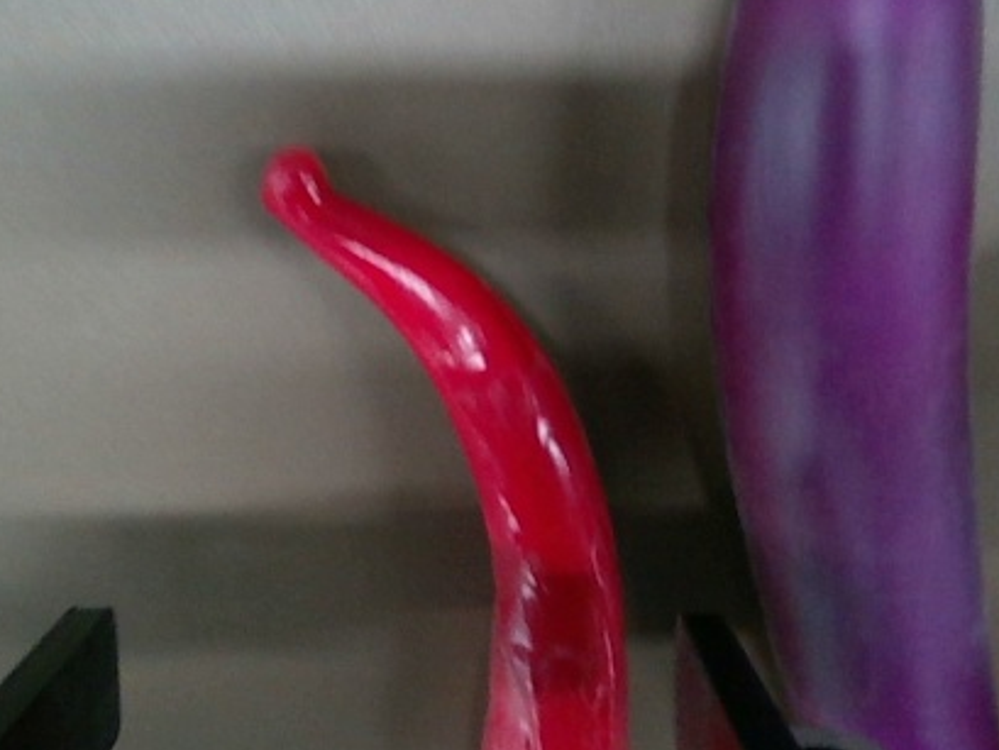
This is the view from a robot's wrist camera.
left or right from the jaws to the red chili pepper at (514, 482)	right
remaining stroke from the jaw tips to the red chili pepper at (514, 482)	0.005 m
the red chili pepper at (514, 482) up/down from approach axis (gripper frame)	up 0.025 m
